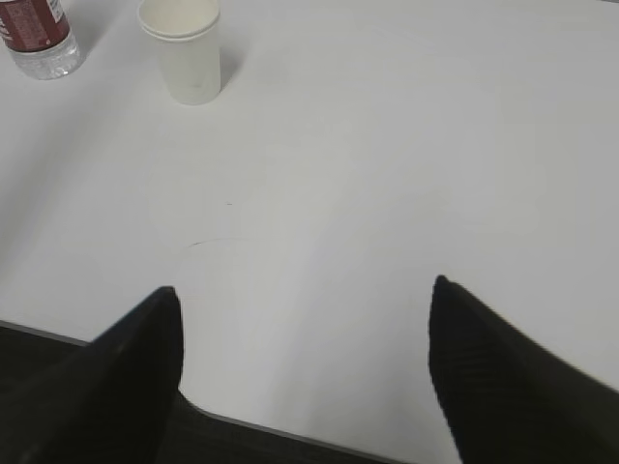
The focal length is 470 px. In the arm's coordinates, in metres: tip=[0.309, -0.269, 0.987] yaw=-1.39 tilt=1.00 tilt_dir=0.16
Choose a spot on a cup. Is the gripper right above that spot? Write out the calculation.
Cup: pixel (196, 18)
Spot straight below the gripper: (288, 440)
Gap right in the picture ≈ -0.093 m
Gap up in the picture ≈ 0.362 m
Picture right, in the arm's axes = (cos(yaw), sin(yaw)) = (cos(-1.39), sin(-1.39)) = (0.180, -0.984)
Picture up, in the arm's axes = (-sin(yaw), cos(yaw)) = (0.984, 0.180)
Move = gap right * picture right + gap up * picture up = -0.093 * (0.180, -0.984) + 0.362 * (0.984, 0.180) = (0.339, 0.157) m
Goal = tip + move = (0.309, -0.269) + (0.339, 0.157) = (0.648, -0.112) m
Length of the move = sqrt(0.339^2 + 0.157^2) = 0.374 m
Lined up (within 0.02 m)? 0.374 >= 0.02, so no
